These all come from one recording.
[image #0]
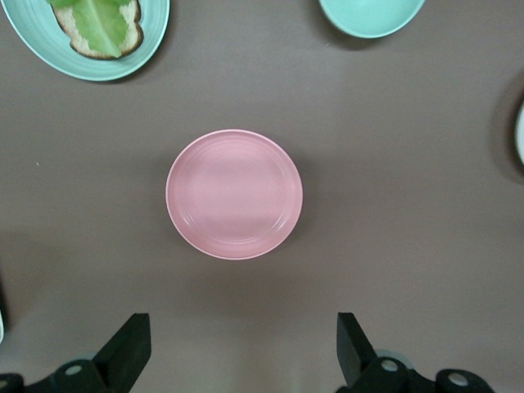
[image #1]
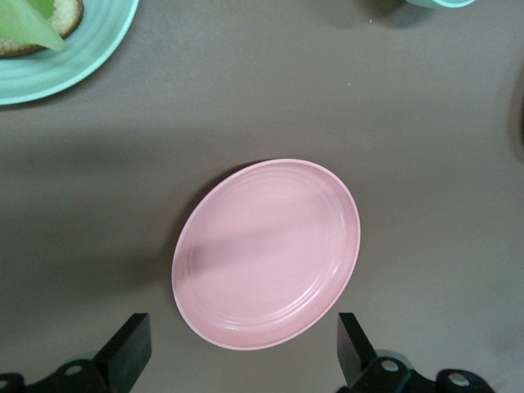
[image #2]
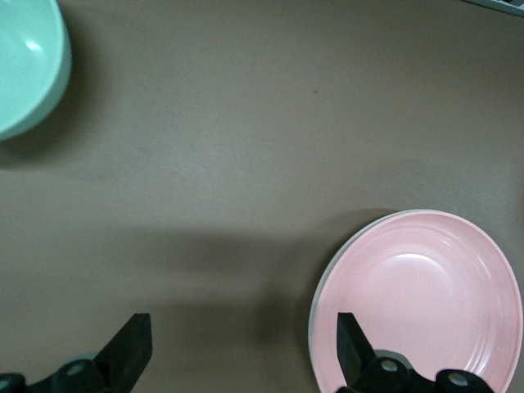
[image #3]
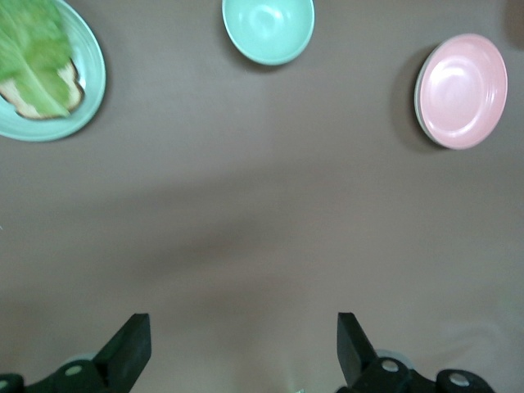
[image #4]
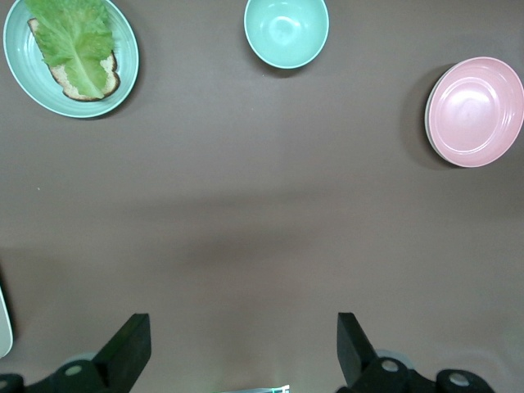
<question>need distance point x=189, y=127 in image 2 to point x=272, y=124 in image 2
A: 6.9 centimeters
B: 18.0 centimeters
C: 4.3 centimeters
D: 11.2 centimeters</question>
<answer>A: 6.9 centimeters</answer>
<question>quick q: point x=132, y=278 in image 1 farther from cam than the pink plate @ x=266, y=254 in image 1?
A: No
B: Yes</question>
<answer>A: No</answer>
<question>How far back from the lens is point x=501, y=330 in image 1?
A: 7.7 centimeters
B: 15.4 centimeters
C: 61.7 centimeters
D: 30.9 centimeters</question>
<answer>C: 61.7 centimeters</answer>
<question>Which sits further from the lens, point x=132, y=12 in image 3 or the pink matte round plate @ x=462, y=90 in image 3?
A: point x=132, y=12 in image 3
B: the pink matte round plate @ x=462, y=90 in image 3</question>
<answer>B: the pink matte round plate @ x=462, y=90 in image 3</answer>
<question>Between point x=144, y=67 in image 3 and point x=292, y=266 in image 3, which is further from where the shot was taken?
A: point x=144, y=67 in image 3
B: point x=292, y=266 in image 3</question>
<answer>B: point x=292, y=266 in image 3</answer>
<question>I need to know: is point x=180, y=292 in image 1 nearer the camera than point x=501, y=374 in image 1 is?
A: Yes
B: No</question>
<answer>A: Yes</answer>
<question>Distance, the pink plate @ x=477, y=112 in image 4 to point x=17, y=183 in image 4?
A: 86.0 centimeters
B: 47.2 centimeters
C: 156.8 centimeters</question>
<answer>A: 86.0 centimeters</answer>
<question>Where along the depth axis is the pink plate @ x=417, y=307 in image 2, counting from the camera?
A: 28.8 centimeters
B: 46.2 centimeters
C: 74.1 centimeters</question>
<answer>A: 28.8 centimeters</answer>
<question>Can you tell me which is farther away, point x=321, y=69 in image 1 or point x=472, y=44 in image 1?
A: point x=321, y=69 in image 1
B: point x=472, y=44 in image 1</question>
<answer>B: point x=472, y=44 in image 1</answer>
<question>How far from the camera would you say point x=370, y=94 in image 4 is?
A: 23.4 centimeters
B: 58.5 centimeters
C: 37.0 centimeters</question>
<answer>B: 58.5 centimeters</answer>
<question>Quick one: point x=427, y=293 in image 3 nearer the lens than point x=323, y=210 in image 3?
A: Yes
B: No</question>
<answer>B: No</answer>
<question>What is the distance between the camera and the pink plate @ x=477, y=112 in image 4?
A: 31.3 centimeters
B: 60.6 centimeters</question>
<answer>B: 60.6 centimeters</answer>
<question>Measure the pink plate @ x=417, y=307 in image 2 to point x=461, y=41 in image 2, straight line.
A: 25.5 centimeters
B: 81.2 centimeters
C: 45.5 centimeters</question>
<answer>A: 25.5 centimeters</answer>
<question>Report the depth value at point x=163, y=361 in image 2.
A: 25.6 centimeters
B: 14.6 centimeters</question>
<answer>A: 25.6 centimeters</answer>
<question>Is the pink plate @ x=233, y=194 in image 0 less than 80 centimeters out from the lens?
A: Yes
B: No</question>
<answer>A: Yes</answer>
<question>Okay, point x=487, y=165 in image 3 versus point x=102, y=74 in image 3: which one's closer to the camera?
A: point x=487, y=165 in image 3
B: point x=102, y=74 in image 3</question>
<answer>B: point x=102, y=74 in image 3</answer>
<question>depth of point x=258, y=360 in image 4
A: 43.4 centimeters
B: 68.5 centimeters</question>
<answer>B: 68.5 centimeters</answer>
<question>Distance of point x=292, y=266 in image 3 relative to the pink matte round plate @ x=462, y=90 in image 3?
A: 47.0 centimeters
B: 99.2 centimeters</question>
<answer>A: 47.0 centimeters</answer>
